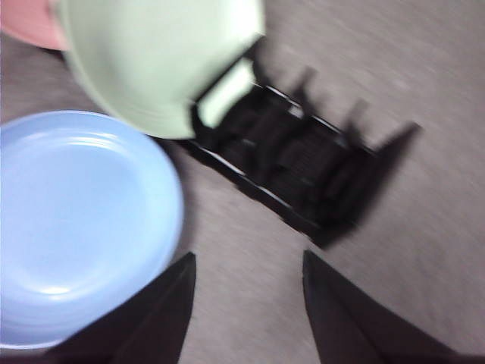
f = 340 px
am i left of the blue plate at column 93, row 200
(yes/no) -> no
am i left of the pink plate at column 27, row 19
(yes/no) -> no
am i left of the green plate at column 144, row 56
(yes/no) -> no
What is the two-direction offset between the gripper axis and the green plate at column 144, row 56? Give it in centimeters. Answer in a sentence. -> To line the gripper up with the green plate at column 144, row 56 in its own frame, it should move 9.2 cm left and 6.5 cm up.
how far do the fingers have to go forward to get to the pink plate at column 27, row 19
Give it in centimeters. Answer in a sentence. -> Along the tool axis, the pink plate at column 27, row 19 sits beyond the tool tip by 24.9 cm.
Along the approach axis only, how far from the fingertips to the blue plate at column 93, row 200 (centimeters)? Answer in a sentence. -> In the gripper's forward direction, the gap from the tips to the blue plate at column 93, row 200 measures 17.9 cm.
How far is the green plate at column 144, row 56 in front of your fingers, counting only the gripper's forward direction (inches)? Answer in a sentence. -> The remaining forward travel before the fingers are even with the green plate at column 144, row 56 is 8.6 in.
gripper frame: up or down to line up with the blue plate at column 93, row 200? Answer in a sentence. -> To aim directly at the blue plate at column 93, row 200, the end effector must shift, in its own frame, down.
